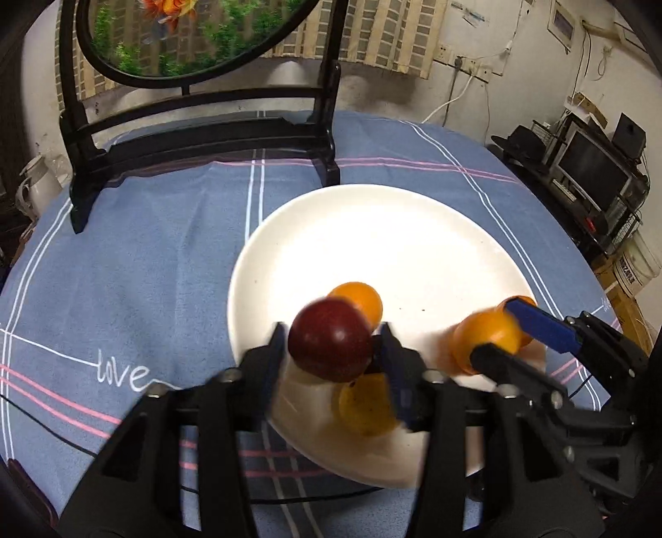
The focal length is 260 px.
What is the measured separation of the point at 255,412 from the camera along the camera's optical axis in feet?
0.208

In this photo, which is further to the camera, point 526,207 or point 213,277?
point 526,207

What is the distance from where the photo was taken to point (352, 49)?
0.616m

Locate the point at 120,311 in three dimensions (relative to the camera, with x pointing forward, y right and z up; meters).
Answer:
(0.147, -0.166, -0.038)

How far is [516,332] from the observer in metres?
0.137

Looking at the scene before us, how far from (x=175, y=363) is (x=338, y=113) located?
19.11 inches

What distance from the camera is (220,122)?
25.5 centimetres

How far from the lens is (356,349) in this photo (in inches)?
4.14

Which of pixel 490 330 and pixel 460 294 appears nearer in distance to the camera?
pixel 490 330

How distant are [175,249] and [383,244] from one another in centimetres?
18.7

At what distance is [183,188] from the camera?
9.90 inches

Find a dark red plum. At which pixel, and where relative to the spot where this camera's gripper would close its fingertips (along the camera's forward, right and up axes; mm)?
(330,346), offset (-27, 0, 0)

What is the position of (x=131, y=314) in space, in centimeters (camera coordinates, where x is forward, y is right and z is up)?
(14.8, -15.3, -4.0)

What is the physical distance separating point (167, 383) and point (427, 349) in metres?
0.181

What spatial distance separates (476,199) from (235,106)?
85.9 centimetres

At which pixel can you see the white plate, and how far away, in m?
[290,248], 0.195 m

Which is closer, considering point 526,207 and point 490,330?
point 490,330

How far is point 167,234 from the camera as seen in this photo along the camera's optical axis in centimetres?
20.2

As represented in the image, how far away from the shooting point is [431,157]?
14.32 inches
